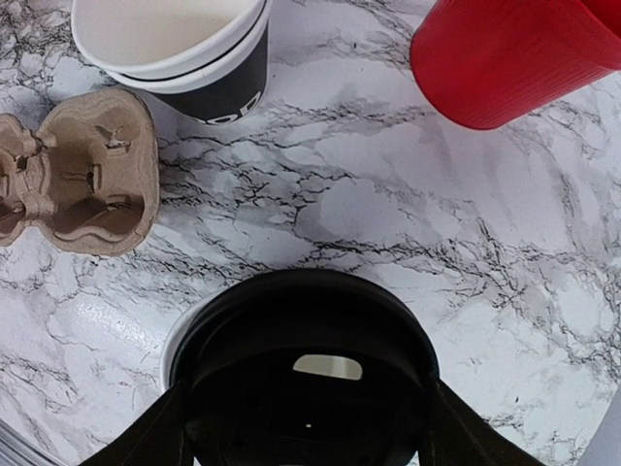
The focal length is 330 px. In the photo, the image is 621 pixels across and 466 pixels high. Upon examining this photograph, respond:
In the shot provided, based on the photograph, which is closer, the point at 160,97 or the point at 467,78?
the point at 160,97

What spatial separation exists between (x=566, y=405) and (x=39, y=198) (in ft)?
1.664

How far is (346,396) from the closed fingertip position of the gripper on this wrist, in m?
0.020

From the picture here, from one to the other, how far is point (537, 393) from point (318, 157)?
295 mm

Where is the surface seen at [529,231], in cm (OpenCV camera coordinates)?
(18.7, 0.1, 23.4)

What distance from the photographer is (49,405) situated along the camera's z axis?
0.224 meters

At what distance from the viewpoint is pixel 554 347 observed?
0.238 meters

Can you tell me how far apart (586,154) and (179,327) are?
15.29 inches

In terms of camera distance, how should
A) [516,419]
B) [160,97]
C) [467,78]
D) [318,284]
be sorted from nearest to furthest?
[318,284] < [160,97] < [467,78] < [516,419]

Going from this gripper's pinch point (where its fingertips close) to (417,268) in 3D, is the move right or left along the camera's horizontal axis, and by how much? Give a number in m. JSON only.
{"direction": "right", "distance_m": 0.082}

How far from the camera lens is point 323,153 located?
0.744ft

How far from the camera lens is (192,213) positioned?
225 millimetres

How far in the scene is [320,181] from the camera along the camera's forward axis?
0.745ft

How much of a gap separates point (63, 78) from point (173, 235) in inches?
7.03

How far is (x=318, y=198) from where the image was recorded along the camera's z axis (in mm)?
227

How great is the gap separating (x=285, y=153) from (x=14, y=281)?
26.7cm

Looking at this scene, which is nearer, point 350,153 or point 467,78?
point 467,78

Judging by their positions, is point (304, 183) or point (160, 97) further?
point (304, 183)

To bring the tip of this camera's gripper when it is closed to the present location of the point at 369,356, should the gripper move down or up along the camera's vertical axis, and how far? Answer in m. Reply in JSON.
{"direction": "up", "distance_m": 0.021}

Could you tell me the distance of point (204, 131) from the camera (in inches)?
8.81

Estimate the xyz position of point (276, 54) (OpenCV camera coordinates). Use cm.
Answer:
(-2.0, -12.9, 22.4)

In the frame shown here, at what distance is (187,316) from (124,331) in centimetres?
5.6

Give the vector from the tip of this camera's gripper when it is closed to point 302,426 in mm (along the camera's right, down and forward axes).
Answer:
(-1, 1, -13)

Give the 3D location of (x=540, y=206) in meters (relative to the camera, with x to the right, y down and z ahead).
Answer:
(0.201, -0.020, 0.233)

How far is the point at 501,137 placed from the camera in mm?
231

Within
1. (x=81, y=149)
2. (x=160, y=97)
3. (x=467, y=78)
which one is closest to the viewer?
(x=160, y=97)

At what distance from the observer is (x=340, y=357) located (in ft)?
0.249
